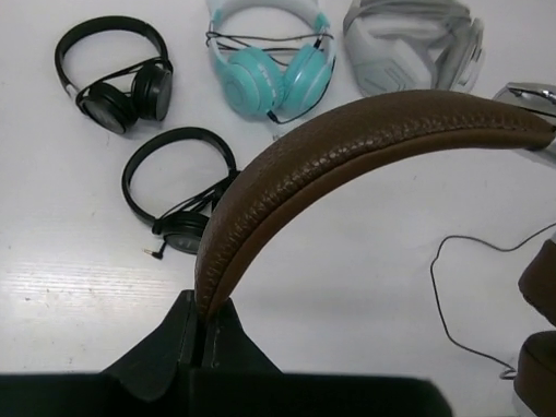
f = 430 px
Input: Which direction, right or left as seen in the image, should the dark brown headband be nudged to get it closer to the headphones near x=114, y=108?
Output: Left.
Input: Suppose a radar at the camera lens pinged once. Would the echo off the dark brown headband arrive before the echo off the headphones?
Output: Yes.
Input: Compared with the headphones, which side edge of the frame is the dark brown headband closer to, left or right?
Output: Right.
